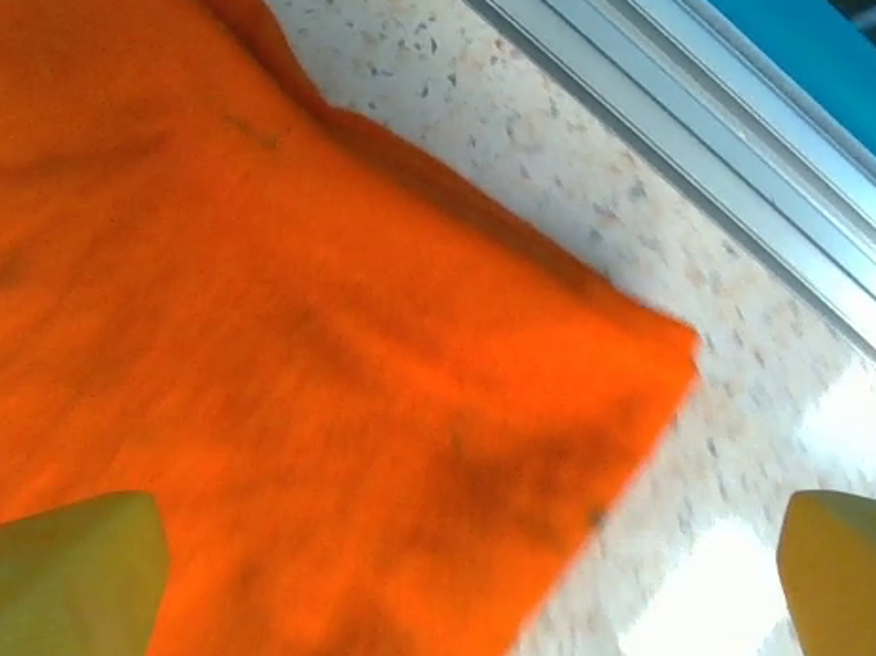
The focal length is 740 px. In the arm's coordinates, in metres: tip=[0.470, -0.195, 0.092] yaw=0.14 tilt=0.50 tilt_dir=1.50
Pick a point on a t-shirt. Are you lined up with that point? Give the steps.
T-shirt: at (193, 305)
Going straight down, the gripper lands at: (435, 427)
Gap right in the picture ≈ -0.050 m
Gap up in the picture ≈ 0.026 m
Picture right, in the arm's axes = (cos(yaw), sin(yaw)) = (cos(0.14), sin(0.14)) = (0.990, 0.140)
Picture up, in the arm's axes = (-sin(yaw), cos(yaw)) = (-0.140, 0.990)
Move = gap right · picture right + gap up · picture up = -0.050 · (0.990, 0.140) + 0.026 · (-0.140, 0.990) = (-0.053, 0.019) m
Goal = tip + move = (0.470, -0.195) + (-0.053, 0.019) = (0.417, -0.176) m
Length of the move = √((-0.053)² + 0.019²) = 0.056 m
Lined up (within 0.02 m)? 0.056 ≥ 0.02, so no
